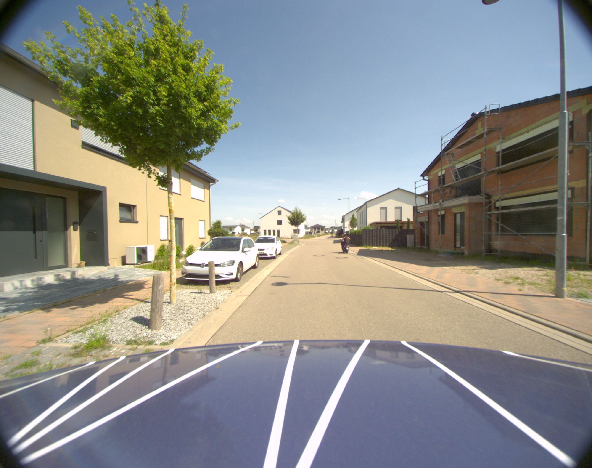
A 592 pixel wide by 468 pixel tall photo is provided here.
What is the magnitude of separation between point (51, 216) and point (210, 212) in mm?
10275

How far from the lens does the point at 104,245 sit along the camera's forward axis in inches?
291

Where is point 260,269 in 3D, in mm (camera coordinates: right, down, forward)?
(-1693, 1572, 9737)

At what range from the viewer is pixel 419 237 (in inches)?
772

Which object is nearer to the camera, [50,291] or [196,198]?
[50,291]

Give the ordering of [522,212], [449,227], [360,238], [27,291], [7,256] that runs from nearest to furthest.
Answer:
[27,291], [7,256], [522,212], [449,227], [360,238]

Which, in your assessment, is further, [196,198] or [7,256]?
[196,198]

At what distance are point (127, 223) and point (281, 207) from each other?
5263 centimetres

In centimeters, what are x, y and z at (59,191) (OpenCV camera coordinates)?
(-764, -143, 669)

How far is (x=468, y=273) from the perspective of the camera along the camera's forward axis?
25.2 ft

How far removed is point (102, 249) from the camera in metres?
7.33

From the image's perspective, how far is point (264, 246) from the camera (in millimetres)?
12923

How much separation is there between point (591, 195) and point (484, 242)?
432 cm

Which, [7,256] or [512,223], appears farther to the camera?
[512,223]

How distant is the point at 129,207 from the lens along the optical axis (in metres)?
9.54

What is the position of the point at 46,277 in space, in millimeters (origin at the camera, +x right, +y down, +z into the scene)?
(-7582, 1259, 6294)

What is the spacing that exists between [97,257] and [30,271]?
1.48 meters

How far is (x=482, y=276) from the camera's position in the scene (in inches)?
273

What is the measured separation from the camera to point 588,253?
690 centimetres

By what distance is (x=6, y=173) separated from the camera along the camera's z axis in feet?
16.5

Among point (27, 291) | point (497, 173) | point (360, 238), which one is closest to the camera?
point (27, 291)

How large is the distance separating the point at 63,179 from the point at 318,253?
14.7m

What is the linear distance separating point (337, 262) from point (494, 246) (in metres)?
7.92
